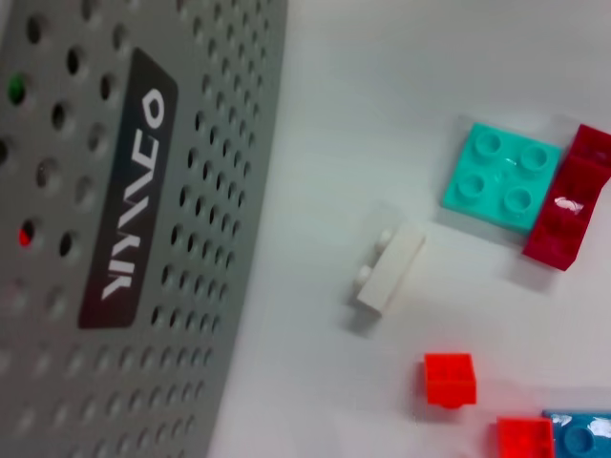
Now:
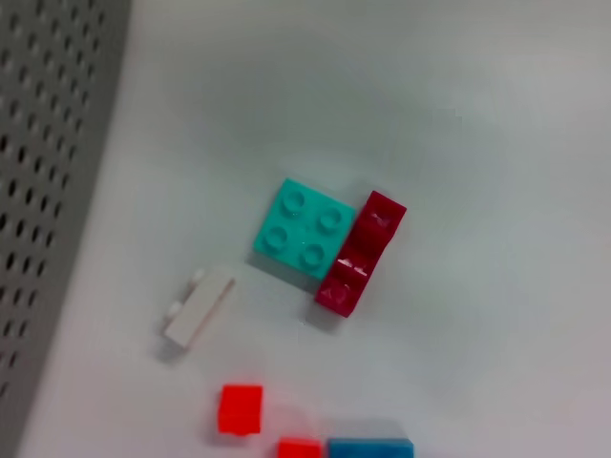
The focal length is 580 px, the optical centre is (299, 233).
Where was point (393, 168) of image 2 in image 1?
[599, 99]
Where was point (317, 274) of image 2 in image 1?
[522, 223]
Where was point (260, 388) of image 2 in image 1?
[468, 356]
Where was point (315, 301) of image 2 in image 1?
[523, 254]
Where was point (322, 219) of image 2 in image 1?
[523, 162]
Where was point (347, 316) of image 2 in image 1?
[565, 269]
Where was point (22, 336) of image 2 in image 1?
[220, 300]
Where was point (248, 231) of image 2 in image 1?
[433, 186]
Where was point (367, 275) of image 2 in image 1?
[585, 219]
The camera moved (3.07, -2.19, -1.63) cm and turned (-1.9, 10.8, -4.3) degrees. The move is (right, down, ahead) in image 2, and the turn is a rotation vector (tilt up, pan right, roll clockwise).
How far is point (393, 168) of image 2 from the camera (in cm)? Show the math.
Same point in image 1: (599, 99)
Lens distortion: small
Corrected for the turn = (599, 99) rotated by (1.9, -10.8, 4.3) degrees = (482, 107)
Shift in x = 482 - 393 = 89 px
Pixels from centre = 482 - 299 = 183 px
Depth = (focal length · move right - pixels from centre · move ahead) / shift = (580 · 3.07 - 183 · (-1.63)) / 89 = (1780.6 - (-298.29)) / 89 = 2078.89 / 89 = 23.4 cm
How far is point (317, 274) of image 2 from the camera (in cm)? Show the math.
Same point in image 1: (522, 223)
Lens distortion: small
Corrected for the turn = (522, 223) rotated by (1.9, -10.8, 4.3) degrees = (405, 217)
Shift in x = 405 - 317 = 88 px
Pixels from centre = 405 - 299 = 106 px
Depth = (focal length · move right - pixels from centre · move ahead) / shift = (580 · 3.07 - 106 · (-1.63)) / 88 = (1780.6 - (-172.78)) / 88 = 1953.38 / 88 = 22.2 cm
